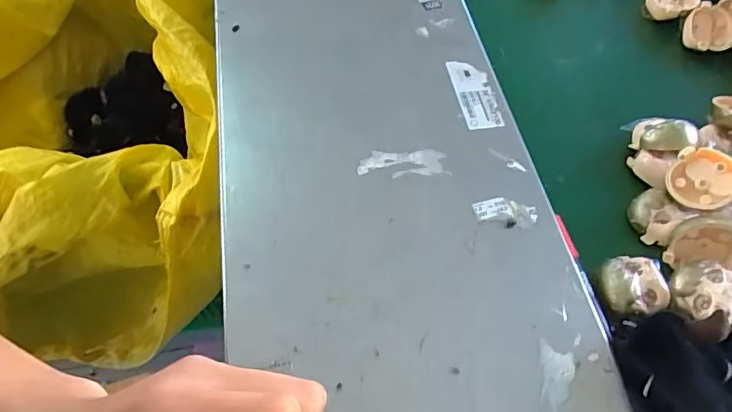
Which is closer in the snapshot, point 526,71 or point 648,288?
point 648,288

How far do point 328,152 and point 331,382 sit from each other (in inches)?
7.09

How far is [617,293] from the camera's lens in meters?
0.357

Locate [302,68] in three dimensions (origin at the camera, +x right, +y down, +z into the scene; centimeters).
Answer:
(-5.8, -12.7, 47.5)

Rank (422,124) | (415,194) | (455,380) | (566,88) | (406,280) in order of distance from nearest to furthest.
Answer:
(455,380) < (406,280) < (415,194) < (422,124) < (566,88)

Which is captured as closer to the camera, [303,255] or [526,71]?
[303,255]

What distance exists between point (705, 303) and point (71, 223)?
0.595 m

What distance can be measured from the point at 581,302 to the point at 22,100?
88.4 cm

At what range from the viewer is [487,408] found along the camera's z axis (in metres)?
0.304

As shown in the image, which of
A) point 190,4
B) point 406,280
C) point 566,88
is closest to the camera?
point 406,280

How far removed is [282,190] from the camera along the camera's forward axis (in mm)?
392

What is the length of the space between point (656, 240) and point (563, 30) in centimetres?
24.3

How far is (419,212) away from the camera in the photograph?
37.6 centimetres

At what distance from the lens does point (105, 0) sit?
0.924 m

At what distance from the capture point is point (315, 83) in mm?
460

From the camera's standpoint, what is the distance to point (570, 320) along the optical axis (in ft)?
1.085

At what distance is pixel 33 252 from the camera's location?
1.856 feet

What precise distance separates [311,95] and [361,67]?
0.170ft

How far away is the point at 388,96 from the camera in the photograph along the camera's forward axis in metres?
0.442

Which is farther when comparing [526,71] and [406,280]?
[526,71]

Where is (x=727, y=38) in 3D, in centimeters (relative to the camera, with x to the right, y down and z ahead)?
(36.2, -16.7, 49.7)

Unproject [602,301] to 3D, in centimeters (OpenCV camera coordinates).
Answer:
(17.1, 6.9, 36.3)

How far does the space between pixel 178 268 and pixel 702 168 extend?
499 mm
